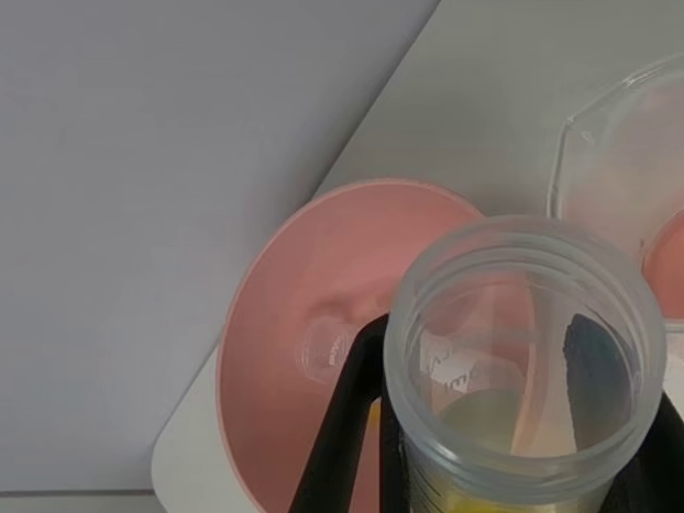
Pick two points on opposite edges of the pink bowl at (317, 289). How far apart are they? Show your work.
Physical span ≈ 13.8 cm
Opposite edges: (227, 453), (405, 180)
Apparent span = √((405 - 227)² + (453 - 180)²) = 326 px
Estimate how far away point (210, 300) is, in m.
0.394
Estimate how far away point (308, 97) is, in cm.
35.7
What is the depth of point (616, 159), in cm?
23.1
